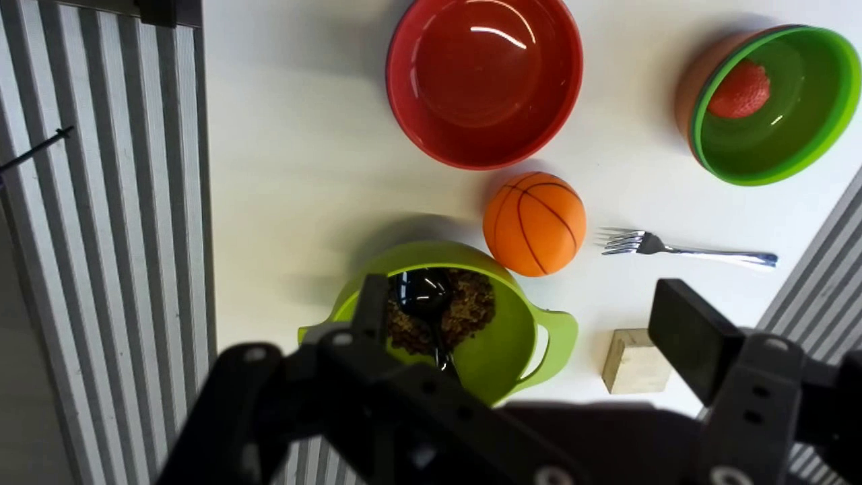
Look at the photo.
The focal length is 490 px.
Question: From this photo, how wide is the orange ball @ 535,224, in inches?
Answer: approximately 3.4 inches

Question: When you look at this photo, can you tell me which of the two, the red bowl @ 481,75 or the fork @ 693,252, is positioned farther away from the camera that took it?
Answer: the fork

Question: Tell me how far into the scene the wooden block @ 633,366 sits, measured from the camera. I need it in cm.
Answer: approximately 54.6 centimetres

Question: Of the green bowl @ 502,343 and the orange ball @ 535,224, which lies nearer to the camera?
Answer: the orange ball

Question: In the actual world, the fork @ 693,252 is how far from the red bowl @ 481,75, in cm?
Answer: approximately 29.0 centimetres

